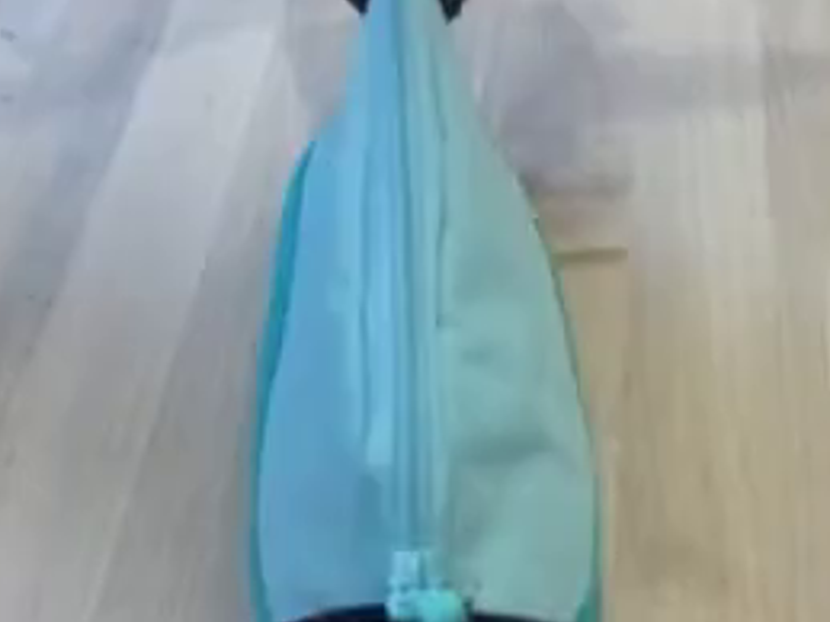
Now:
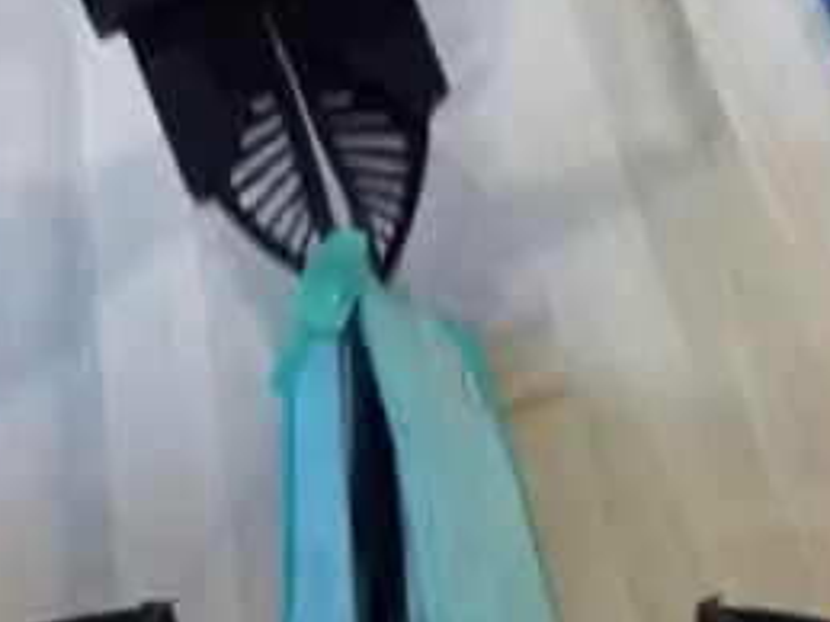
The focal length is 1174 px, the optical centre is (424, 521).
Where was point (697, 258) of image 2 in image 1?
[817, 165]
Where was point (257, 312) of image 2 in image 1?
[309, 107]
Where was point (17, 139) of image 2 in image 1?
out of view
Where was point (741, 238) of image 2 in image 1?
out of view
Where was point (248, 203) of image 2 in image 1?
out of view
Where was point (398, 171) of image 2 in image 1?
out of view
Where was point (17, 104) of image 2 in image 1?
out of view
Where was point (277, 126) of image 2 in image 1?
out of view
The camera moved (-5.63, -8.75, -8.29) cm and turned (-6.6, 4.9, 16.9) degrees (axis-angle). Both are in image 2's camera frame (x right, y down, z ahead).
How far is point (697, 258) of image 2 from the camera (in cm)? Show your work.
Match in image 1: (817, 165)
Lens distortion: small
Without the rotation = (817, 165) rotated by (6.6, -4.9, -16.9) degrees = (583, -66)
Parallax in y = -66 − 258 = -324 px
Pixels from centre = -66 − 521 = -587 px
Depth = (focal length × move down − pixels from centre × move ahead) / parallax = (1174 × (-8.75) − (-587) × (-8.29)) / (-324) = (-10272.5 − 4866.23) / (-324) = -15138.73 / (-324) = 46.7 cm
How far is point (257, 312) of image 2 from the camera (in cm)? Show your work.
Match in image 1: (309, 107)
Lens distortion: small
Without the rotation = (309, 107) rotated by (6.6, -4.9, -16.9) degrees = (56, 12)
Parallax in y = 12 − 312 = -300 px
Pixels from centre = 12 − 521 = -509 px
Depth = (focal length × move down − pixels from centre × move ahead) / parallax = (1174 × (-8.75) − (-509) × (-8.29)) / (-300) = (-10272.5 − 4219.61) / (-300) = -14492.11 / (-300) = 48.3 cm
